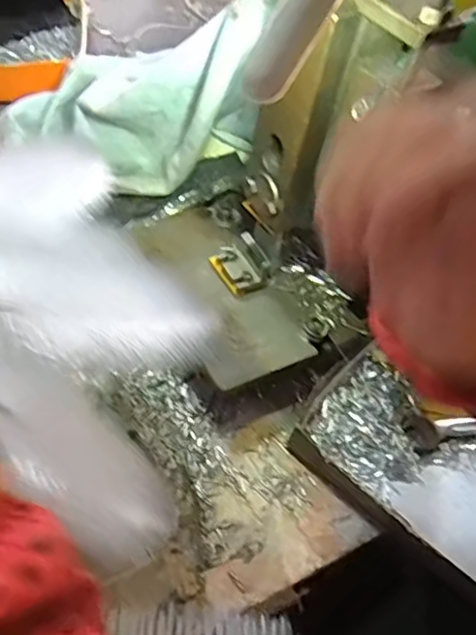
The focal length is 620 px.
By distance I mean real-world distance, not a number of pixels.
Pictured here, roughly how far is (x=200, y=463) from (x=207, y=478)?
14mm

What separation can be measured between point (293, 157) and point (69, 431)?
0.26 meters

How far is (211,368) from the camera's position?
1.623ft

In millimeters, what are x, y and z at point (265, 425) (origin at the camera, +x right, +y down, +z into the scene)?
(23, 97, 551)

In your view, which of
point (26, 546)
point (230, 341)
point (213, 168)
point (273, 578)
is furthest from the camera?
point (213, 168)

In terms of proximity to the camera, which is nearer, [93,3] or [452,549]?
[452,549]

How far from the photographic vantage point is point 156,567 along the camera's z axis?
1.435 feet

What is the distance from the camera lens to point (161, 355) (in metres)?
0.32

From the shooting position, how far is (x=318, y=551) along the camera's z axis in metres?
0.48

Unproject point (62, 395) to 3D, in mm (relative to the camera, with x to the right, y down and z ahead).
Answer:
(-87, 39, 296)

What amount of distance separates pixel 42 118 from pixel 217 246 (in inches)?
10.35

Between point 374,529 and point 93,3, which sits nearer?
point 374,529

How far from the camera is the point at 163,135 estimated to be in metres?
0.62

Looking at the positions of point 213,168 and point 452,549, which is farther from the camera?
point 213,168

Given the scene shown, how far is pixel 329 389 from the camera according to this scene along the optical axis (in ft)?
1.82

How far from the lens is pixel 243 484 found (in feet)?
1.67

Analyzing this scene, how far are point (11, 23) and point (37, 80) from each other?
0.22m

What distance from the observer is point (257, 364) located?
0.51m

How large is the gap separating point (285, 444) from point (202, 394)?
0.281ft

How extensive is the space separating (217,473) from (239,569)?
7.9 centimetres

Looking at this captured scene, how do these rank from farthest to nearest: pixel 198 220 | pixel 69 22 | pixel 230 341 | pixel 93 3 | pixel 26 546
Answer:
pixel 93 3, pixel 69 22, pixel 198 220, pixel 230 341, pixel 26 546

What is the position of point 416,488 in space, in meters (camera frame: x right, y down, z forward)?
(0.147, 0.143, 0.526)

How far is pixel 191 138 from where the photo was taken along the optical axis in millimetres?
562
